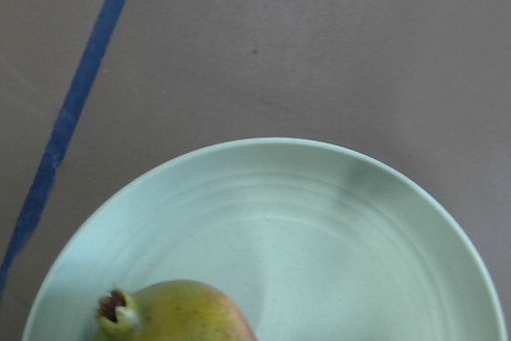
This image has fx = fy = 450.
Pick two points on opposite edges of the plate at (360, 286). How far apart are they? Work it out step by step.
True span ≈ 19.8 cm
Edge pixels: (52, 265), (484, 265)
Apparent span = 484 − 52 = 432 px
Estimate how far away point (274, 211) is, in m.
0.23
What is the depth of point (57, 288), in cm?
20.0
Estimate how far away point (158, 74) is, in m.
0.23
